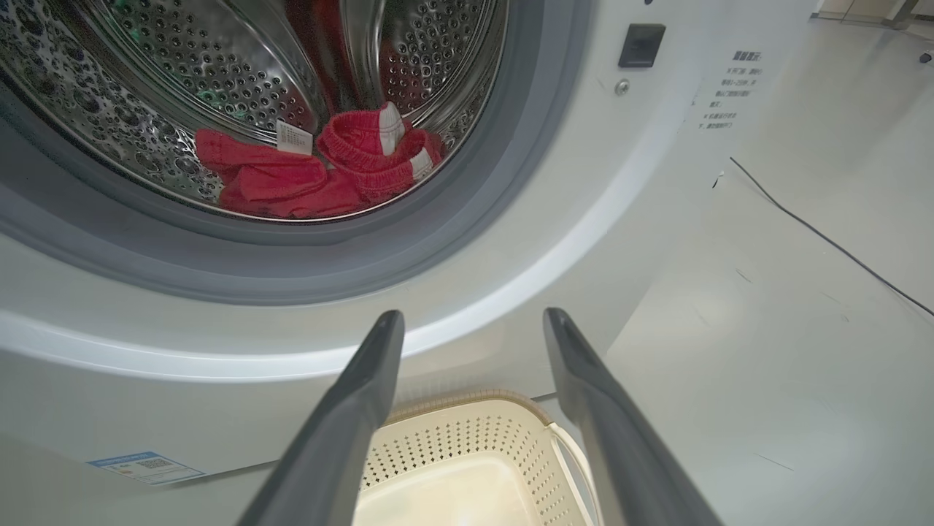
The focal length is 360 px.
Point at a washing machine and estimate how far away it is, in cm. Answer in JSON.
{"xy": [190, 307], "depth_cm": 23.9}
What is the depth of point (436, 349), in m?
0.322
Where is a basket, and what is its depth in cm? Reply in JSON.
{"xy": [465, 468], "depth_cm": 45.6}
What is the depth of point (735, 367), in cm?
58.2
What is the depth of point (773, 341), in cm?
62.0
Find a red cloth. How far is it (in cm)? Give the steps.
Location: (280, 185)
Edge pixels: (267, 215), (283, 152)
Size in the image = √((283 − 267)² + (215 − 152)²) = 65 px
Real size ≈ 5.1 cm
Distance from the camera = focal length × real size / size in the image = 360 × 5.1 / 65 = 28.2 cm
